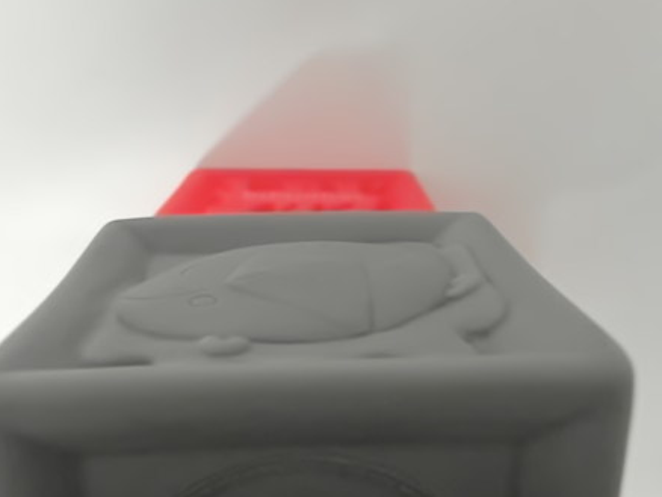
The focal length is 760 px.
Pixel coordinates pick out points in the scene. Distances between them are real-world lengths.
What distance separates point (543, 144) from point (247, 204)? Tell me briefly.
It comes to 7.6 cm.
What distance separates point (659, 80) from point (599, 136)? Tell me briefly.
It comes to 1.8 cm.
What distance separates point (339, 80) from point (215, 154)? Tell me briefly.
It comes to 3.4 cm.
